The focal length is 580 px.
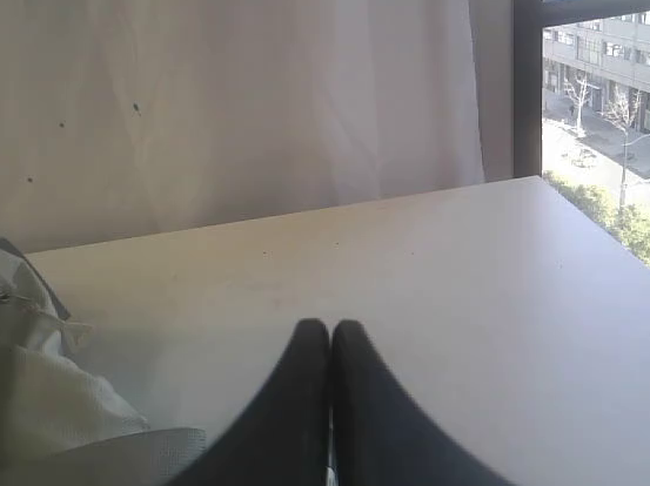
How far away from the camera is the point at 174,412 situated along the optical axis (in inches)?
17.14

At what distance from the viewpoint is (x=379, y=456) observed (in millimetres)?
72

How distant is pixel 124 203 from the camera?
778mm

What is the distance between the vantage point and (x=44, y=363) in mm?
392

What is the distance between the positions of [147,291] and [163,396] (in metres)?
0.193

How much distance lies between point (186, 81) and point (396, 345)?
1.457ft

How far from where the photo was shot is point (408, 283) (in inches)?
22.01

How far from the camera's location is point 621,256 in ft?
1.798

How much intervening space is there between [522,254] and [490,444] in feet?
0.855

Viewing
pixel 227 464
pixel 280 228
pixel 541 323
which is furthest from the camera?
pixel 280 228

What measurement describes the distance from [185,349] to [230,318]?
5.3 centimetres

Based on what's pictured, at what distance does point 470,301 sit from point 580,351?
4.15 inches

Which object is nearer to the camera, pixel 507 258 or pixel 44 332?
pixel 44 332

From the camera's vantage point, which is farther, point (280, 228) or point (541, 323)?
point (280, 228)

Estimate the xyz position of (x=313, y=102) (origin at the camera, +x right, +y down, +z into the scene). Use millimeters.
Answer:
(-15, -182, 745)

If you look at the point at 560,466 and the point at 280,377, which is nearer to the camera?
the point at 280,377

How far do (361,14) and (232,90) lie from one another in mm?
187

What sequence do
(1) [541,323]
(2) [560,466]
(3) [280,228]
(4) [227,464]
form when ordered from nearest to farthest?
(4) [227,464] → (2) [560,466] → (1) [541,323] → (3) [280,228]

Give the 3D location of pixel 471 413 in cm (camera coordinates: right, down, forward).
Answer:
(9.7, 11.3, 39.1)

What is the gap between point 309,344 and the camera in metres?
0.105

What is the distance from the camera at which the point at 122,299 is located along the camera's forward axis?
0.615 m

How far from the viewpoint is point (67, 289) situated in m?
0.660

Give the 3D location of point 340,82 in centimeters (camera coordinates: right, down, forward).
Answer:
(2.0, -20.6, 73.9)
